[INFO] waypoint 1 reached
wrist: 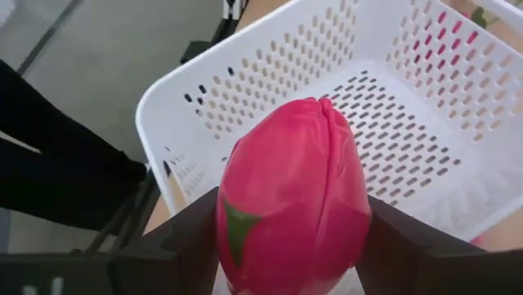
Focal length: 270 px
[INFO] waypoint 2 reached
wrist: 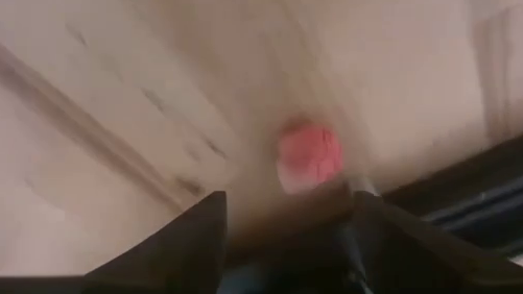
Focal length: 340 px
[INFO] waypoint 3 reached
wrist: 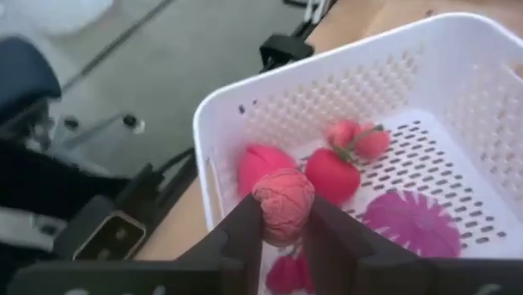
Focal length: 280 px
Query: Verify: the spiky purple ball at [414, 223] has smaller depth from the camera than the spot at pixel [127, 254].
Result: Yes.
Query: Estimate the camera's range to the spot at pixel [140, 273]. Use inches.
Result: Approx. 1.3 in.
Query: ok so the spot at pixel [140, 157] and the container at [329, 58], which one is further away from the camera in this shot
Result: The spot at pixel [140, 157].
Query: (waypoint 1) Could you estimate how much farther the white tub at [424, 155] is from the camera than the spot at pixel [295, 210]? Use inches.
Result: Approx. 4.8 in.
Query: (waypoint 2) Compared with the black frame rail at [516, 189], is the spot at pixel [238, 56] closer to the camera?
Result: Yes.
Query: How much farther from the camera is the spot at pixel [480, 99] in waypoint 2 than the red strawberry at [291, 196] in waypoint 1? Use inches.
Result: 3.1 in.
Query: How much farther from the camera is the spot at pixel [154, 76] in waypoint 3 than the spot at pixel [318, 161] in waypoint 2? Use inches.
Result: 60.2 in.
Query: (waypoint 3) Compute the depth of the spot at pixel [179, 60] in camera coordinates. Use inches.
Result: Approx. 67.3 in.
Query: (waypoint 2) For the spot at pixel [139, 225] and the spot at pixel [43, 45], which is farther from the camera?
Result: The spot at pixel [139, 225].
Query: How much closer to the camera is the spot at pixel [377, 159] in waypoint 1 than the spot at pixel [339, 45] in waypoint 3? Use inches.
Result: 4.6 in.
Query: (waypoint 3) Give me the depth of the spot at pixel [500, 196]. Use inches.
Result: Approx. 7.8 in.
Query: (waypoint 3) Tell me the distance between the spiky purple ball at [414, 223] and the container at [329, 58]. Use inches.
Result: Approx. 4.9 in.
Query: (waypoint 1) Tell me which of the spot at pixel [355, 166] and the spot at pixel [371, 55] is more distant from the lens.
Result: The spot at pixel [371, 55].
